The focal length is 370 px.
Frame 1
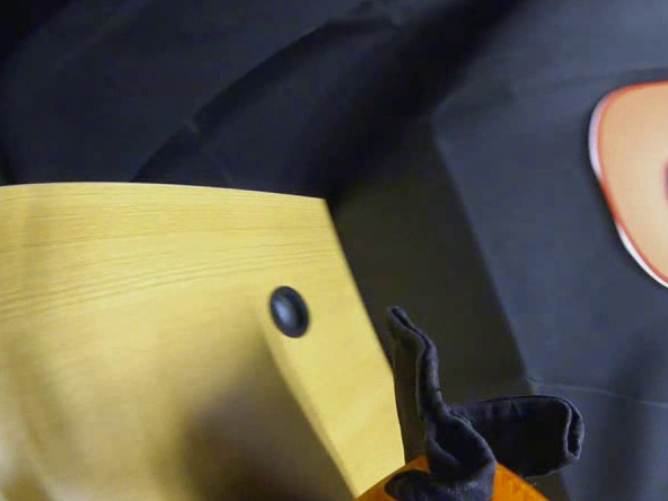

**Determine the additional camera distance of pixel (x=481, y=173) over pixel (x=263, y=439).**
Estimated 11.8cm.

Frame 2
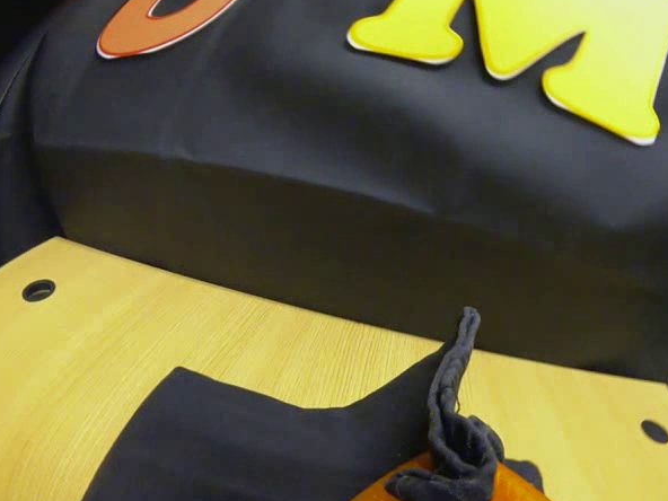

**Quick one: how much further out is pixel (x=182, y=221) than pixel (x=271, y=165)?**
It's 6.2cm deeper.

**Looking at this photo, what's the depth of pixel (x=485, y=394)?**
The depth is 37.0cm.

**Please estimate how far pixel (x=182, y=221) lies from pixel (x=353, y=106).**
Approximately 27.3cm.

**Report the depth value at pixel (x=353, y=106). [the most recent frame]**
The camera is 36.6cm from pixel (x=353, y=106).

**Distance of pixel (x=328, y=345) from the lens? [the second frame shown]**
About 44.0cm.

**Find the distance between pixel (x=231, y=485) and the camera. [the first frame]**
Depth: 21.9cm.

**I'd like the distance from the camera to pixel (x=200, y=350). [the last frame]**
Close to 39.9cm.

